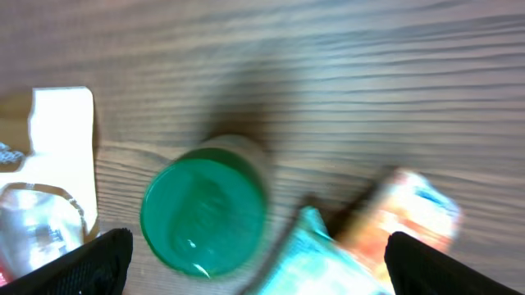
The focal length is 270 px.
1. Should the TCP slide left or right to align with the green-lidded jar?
Left
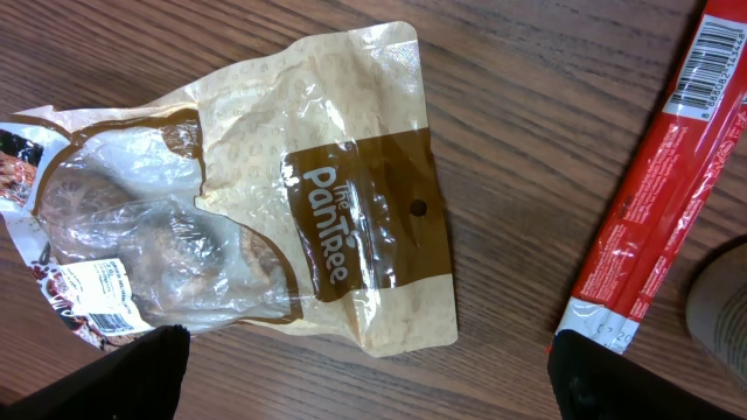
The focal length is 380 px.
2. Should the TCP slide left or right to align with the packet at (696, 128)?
Right
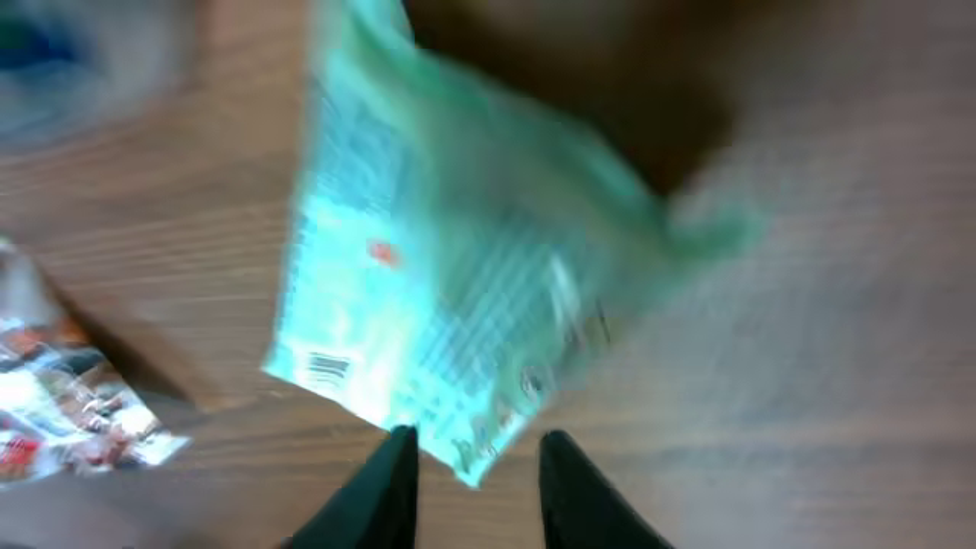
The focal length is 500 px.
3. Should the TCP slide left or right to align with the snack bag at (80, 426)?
Left
